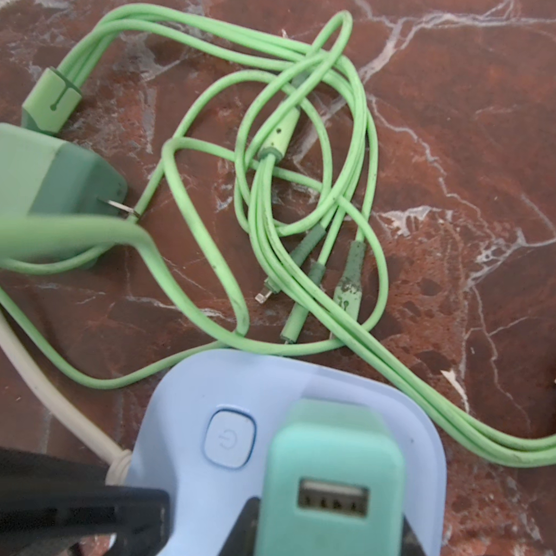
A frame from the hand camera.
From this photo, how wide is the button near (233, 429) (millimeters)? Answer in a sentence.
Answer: The span of the button near (233, 429) from edge to edge is 15 mm.
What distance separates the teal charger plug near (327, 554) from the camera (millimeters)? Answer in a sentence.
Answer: The camera sees the teal charger plug near (327, 554) at a depth of 64 mm.
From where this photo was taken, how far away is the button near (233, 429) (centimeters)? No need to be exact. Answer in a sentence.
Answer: Seen from the camera, the button near (233, 429) lies at a depth of 11 cm.
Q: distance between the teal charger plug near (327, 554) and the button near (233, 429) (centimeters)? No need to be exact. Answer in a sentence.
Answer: A straight line from the teal charger plug near (327, 554) to the button near (233, 429) would be 6 cm long.
